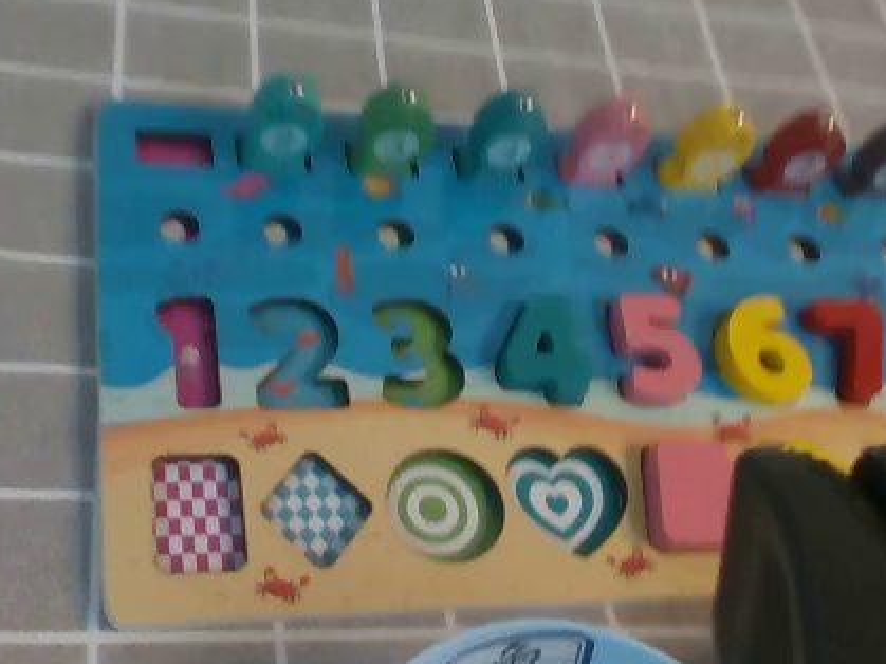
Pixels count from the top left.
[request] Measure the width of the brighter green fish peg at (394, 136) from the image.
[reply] 1.0 in
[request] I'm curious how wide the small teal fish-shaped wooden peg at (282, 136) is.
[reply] 0.9 in
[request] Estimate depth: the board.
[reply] 15.6 in
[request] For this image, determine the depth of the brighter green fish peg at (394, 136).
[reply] 16.4 in
